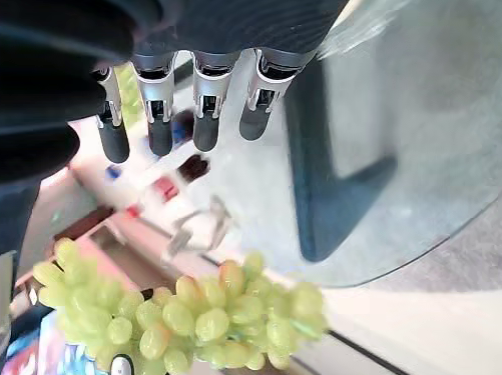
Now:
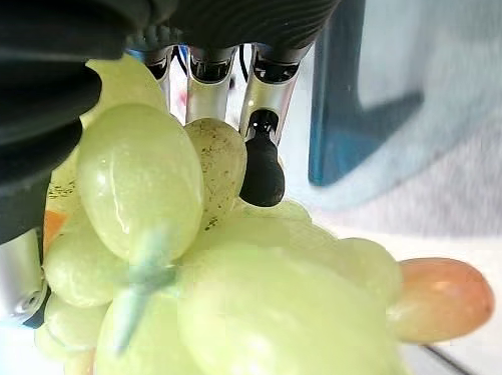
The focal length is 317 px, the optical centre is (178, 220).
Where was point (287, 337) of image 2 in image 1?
out of view
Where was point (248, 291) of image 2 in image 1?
out of view
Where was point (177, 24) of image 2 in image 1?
on the gripper
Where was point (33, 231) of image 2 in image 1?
on the gripper
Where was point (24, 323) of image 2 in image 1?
on the gripper
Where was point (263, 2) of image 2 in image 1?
on the gripper
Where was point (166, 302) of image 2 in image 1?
out of view
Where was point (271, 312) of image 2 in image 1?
out of view
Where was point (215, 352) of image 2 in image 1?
out of view
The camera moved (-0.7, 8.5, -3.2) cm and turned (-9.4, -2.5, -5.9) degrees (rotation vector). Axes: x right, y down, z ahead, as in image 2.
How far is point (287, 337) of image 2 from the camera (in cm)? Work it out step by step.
Match in image 1: out of view, so can't triangulate
Depth ≈ 6.8 cm
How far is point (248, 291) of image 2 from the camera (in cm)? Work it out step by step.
Match in image 1: out of view, so can't triangulate
Depth ≈ 7.3 cm
